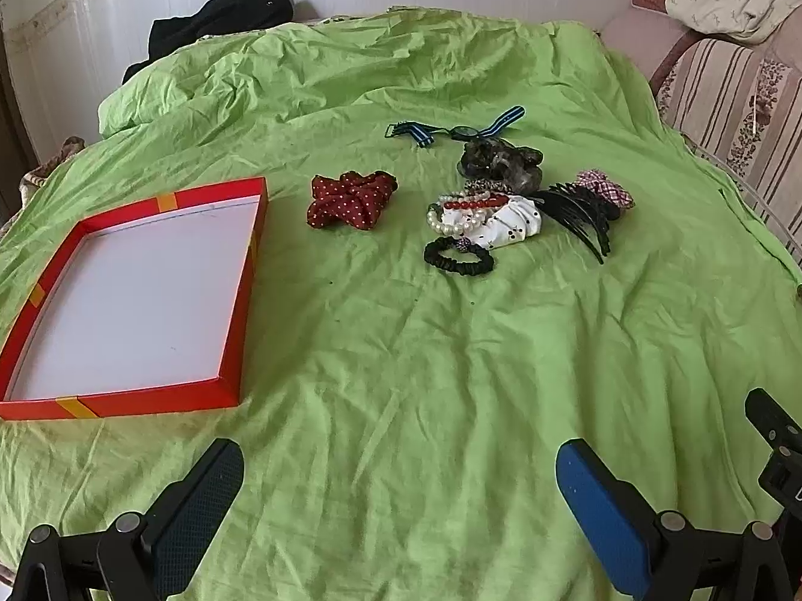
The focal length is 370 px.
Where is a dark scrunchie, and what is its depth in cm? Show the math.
Position in the image: (432, 253)
Edges: (425, 248), (494, 264)
Apparent span = sqrt((494 - 425)**2 + (264 - 248)**2) = 71 px
Real span ~ 5.9 cm
Depth = focal length * real span / apparent span = 370 * 5.9 / 71 = 30.7 cm
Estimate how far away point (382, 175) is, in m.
0.340
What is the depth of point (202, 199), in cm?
35.1
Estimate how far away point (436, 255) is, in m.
0.301
